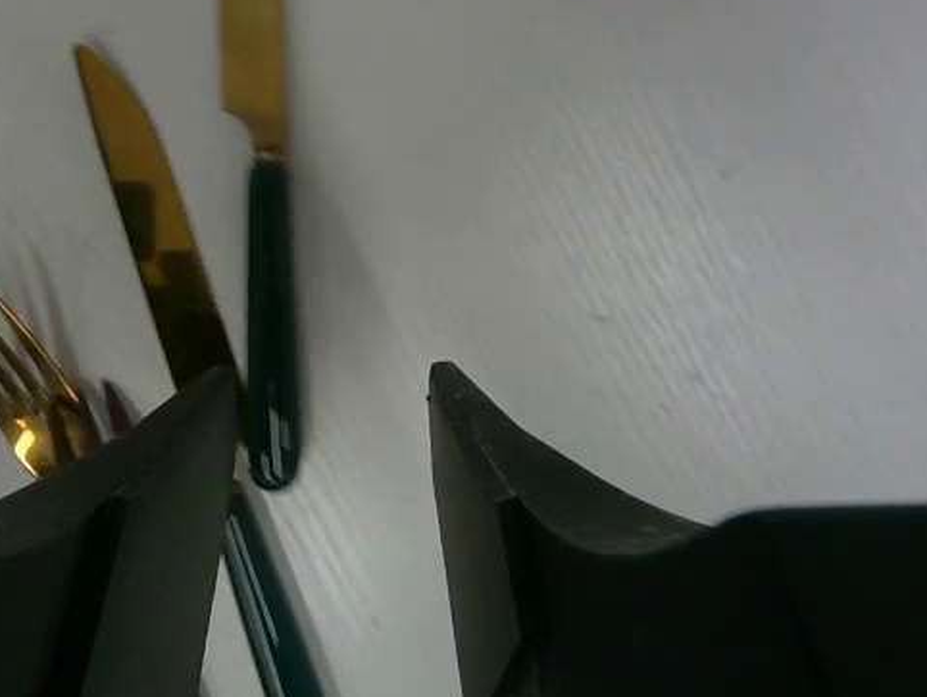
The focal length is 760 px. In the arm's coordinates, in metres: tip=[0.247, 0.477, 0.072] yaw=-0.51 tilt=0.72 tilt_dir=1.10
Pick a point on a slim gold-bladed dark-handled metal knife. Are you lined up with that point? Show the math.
Slim gold-bladed dark-handled metal knife: pixel (174, 282)
Going straight down, the gripper lands at: (345, 335)
Error right in the picture ≈ -0.042 m
Error up in the picture ≈ 0.014 m
Picture right, in the arm's axes = (cos(yaw), sin(yaw)) = (cos(-0.51), sin(-0.51)) = (0.873, -0.488)
Picture up, in the arm's axes = (-sin(yaw), cos(yaw)) = (0.488, 0.873)
Move = error right * picture right + error up * picture up = -0.042 * (0.873, -0.488) + 0.014 * (0.488, 0.873) = (-0.030, 0.033) m
New position = tip + move = (0.247, 0.477) + (-0.030, 0.033) = (0.217, 0.510) m
Length of the move = sqrt((-0.030)^2 + 0.033^2) = 0.045 m
Lined up (within 0.02 m)? 0.045 >= 0.02, so no
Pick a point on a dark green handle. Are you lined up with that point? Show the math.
Dark green handle: pixel (281, 653)
Going straight down, the gripper lands at: (345, 335)
Error right in the picture ≈ -0.020 m
Error up in the picture ≈ -0.090 m
Picture right, in the arm's axes = (cos(yaw), sin(yaw)) = (cos(-0.51), sin(-0.51)) = (0.873, -0.488)
Picture up, in the arm's axes = (-sin(yaw), cos(yaw)) = (0.488, 0.873)
Move = error right * picture right + error up * picture up = -0.020 * (0.873, -0.488) + (-0.090) * (0.488, 0.873) = (-0.061, -0.069) m
New position = tip + move = (0.247, 0.477) + (-0.061, -0.069) = (0.186, 0.408) m
Length of the move = sqrt((-0.061)^2 + (-0.069)^2) = 0.092 m
Lined up (within 0.02 m)? 0.092 >= 0.02, so no
